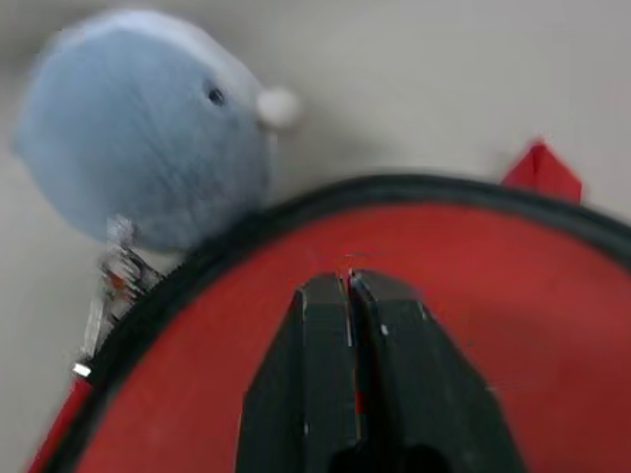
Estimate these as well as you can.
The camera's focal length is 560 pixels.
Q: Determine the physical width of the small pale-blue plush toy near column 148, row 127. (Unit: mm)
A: roughly 73 millimetres
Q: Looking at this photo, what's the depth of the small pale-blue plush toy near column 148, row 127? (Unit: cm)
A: roughly 15.1 centimetres
